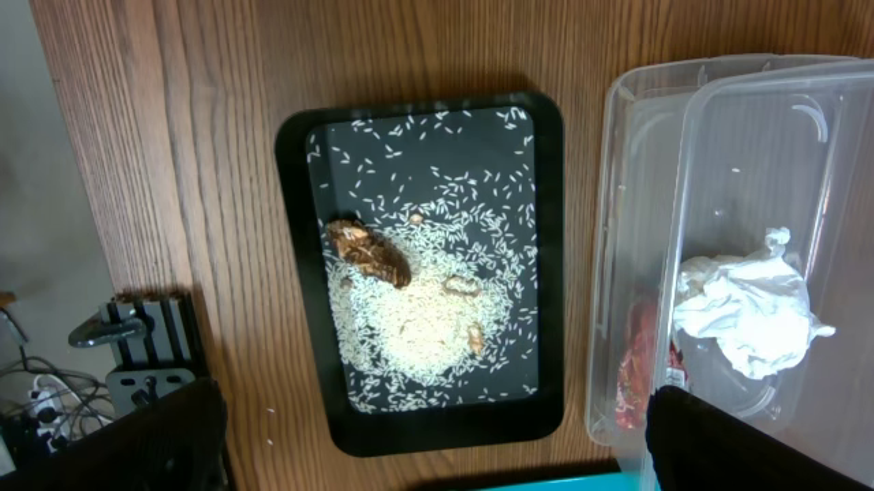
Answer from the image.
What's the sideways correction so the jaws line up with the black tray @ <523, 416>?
right by 3.0 inches
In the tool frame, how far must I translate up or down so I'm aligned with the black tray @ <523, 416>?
down by 9.4 inches
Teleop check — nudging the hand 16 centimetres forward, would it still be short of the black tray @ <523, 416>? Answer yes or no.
yes
